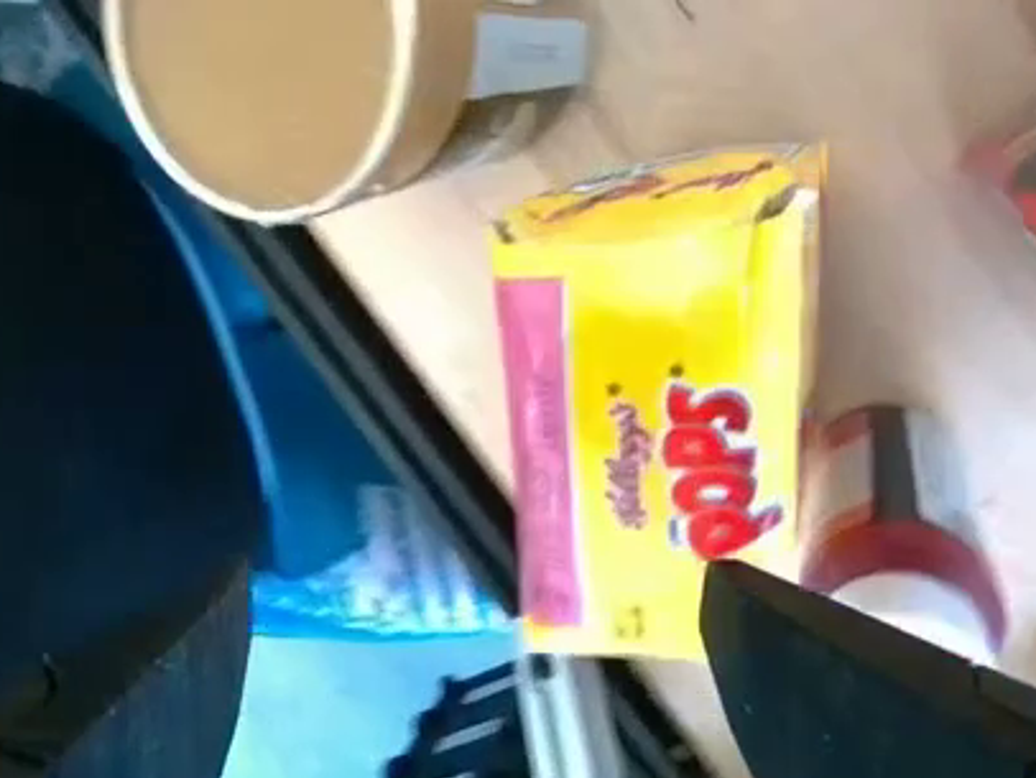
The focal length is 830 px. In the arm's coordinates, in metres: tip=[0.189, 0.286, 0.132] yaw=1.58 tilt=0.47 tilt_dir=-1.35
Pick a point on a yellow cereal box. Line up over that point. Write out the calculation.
Yellow cereal box: pixel (667, 422)
Going straight down, the gripper lands at: (599, 436)
Gap right in the picture ≈ 0.011 m
Gap up in the picture ≈ 0.004 m
Picture right, in the arm's axes = (cos(yaw), sin(yaw)) = (cos(1.58), sin(1.58)) = (-0.009, 1.000)
Picture up, in the arm's axes = (-sin(yaw), cos(yaw)) = (-1.000, -0.009)
Move = gap right × picture right + gap up × picture up = 0.011 × (-0.009, 1.000) + 0.004 × (-1.000, -0.009) = (-0.004, 0.011) m
Goal = tip + move = (0.189, 0.286) + (-0.004, 0.011) = (0.185, 0.297) m
Length of the move = √((-0.004)² + 0.011²) = 0.012 m
Already lined up (within 0.02 m)? 0.012 < 0.02, so yes
